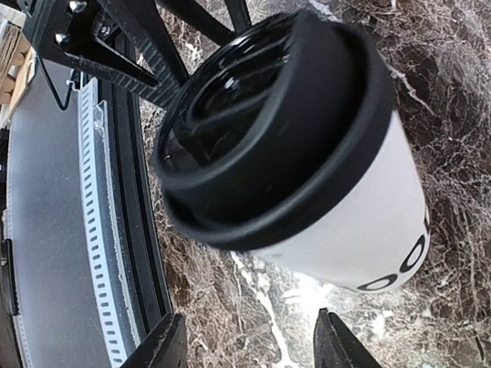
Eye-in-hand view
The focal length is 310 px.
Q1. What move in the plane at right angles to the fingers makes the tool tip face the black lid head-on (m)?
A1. 0.002 right, then 0.062 up

